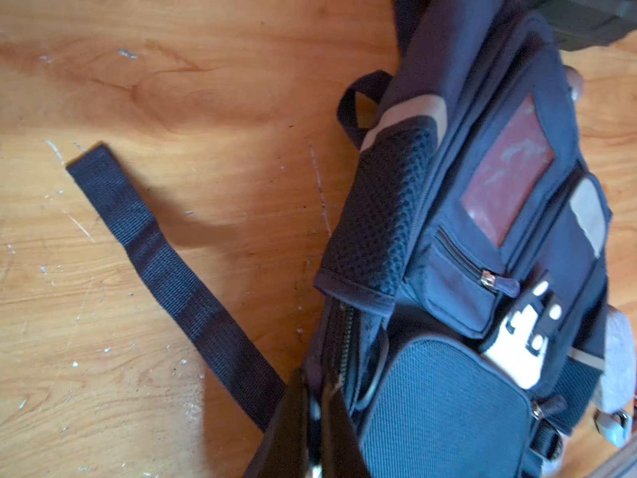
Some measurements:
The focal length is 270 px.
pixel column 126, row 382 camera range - 184 mm
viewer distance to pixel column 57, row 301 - 162 mm
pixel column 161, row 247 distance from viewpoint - 161 mm
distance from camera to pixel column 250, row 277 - 205 mm
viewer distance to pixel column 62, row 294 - 163 mm
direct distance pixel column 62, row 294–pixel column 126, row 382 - 69 mm
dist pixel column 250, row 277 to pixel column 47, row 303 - 122 mm
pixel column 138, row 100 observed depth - 162 mm
